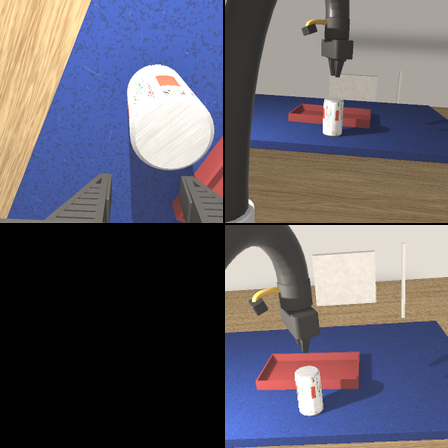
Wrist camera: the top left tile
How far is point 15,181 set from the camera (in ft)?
4.46

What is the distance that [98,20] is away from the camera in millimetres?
305

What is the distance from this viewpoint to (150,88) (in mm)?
239

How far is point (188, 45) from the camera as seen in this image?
31.2cm

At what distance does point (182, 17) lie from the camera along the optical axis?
301 millimetres

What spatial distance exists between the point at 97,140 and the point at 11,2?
3.010 feet

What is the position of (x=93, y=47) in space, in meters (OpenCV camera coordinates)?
(-0.020, -0.073, 0.316)

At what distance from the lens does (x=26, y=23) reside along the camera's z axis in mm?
1092

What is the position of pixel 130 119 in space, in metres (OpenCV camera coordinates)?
(0.016, 0.007, 0.235)

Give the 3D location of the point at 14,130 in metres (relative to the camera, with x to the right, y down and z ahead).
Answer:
(-0.441, 0.085, 1.260)

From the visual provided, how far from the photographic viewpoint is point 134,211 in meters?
0.40

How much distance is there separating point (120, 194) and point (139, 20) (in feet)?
0.75

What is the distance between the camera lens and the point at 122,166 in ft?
1.22

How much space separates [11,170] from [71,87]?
3.722 ft

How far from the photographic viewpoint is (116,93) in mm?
334
